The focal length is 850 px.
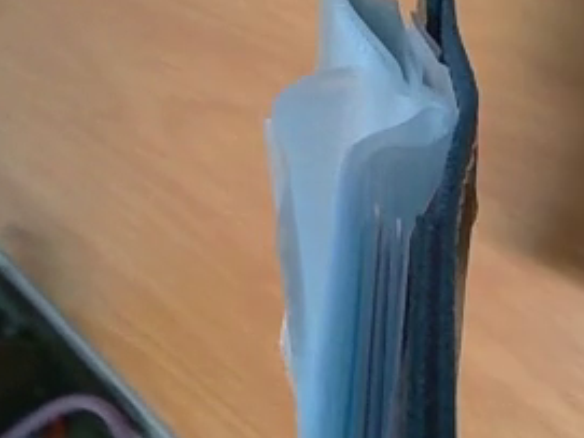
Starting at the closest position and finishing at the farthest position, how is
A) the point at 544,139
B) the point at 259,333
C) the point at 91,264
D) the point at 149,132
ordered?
the point at 544,139
the point at 259,333
the point at 149,132
the point at 91,264

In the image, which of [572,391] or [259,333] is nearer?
[572,391]

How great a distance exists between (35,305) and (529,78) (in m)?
0.391

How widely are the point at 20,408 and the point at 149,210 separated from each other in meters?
0.167

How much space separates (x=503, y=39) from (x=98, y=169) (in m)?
0.256

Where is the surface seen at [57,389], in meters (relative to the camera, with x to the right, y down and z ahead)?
(-0.130, 0.096, 0.483)

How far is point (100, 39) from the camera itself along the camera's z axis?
38.9 centimetres

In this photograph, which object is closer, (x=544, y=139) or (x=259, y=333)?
(x=544, y=139)

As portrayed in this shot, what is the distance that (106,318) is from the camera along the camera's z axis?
1.429ft

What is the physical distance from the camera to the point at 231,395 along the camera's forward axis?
1.129 feet

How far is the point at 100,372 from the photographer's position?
1.484ft

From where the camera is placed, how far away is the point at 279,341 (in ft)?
1.010

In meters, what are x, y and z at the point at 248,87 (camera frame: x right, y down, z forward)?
(-0.014, -0.045, 0.298)

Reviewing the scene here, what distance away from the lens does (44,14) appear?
438 mm

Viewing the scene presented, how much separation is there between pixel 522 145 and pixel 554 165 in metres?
0.011

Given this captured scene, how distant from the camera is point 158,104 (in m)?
0.355

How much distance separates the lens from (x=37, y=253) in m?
0.505

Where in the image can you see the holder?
[425, 290]
